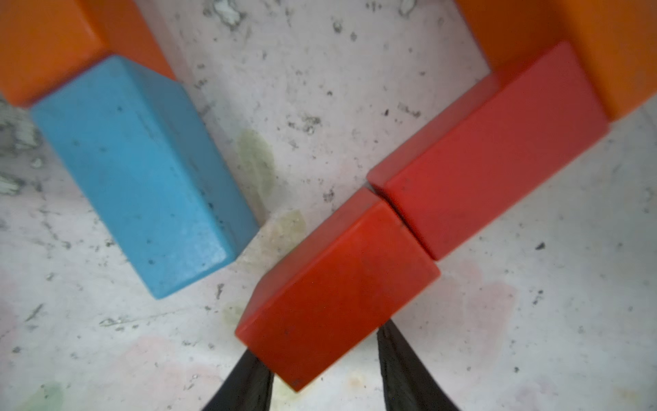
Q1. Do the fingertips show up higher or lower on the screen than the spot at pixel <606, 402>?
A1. higher

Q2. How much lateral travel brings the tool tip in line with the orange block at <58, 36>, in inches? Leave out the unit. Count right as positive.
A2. -2.5

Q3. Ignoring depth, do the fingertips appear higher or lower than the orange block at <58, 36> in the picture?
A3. lower

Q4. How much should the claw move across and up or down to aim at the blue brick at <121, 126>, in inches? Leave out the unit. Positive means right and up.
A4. -2.1, 3.1

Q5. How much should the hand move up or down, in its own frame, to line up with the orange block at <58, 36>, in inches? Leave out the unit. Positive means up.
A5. 3.8

